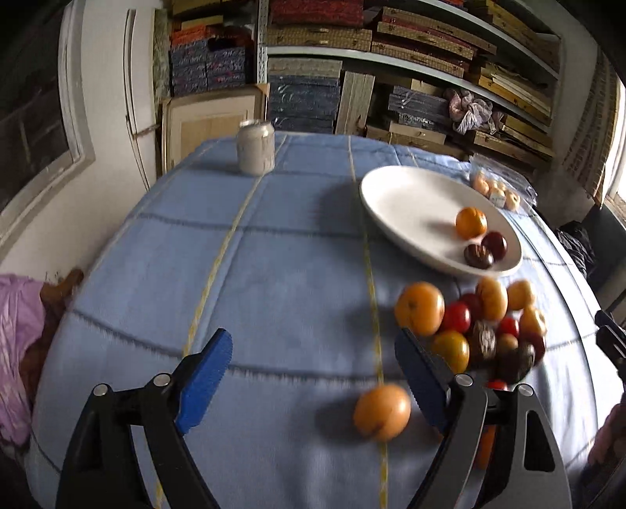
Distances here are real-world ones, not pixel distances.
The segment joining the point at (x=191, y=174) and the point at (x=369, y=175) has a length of 30.7 cm.
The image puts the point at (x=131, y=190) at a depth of 103.3 cm.
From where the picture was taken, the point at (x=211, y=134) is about 109.0 cm away.
